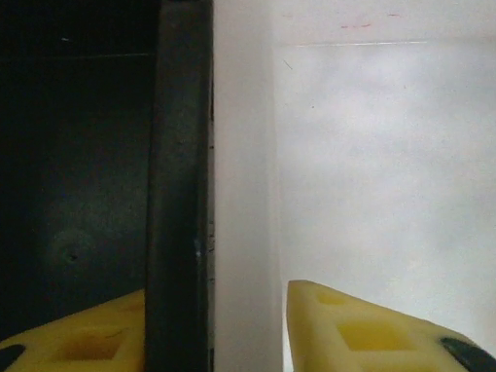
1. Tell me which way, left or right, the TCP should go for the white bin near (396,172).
The answer is right.
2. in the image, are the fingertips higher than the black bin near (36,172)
No.
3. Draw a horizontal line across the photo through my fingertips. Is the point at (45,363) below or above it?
The point at (45,363) appears below the fingertips in the photo.
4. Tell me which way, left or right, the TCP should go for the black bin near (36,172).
The answer is left.
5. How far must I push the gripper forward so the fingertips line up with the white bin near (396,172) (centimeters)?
Around 5.0 centimeters forward.
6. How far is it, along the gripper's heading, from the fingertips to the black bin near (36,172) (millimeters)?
60 millimeters or so.
